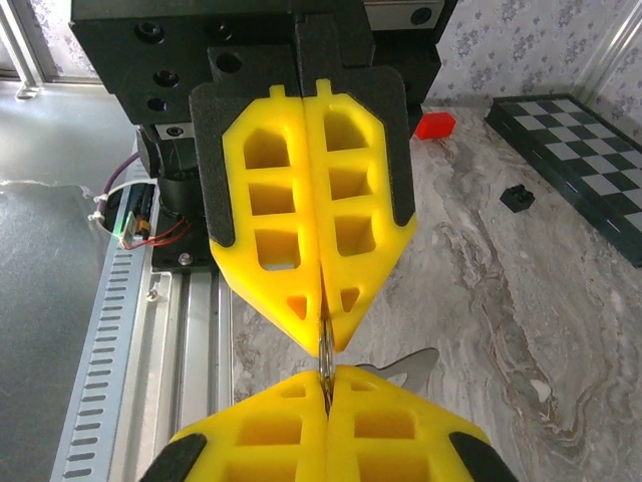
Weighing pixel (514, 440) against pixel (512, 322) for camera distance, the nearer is pixel (514, 440).
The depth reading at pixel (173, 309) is 0.39m.
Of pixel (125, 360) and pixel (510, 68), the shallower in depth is pixel (125, 360).
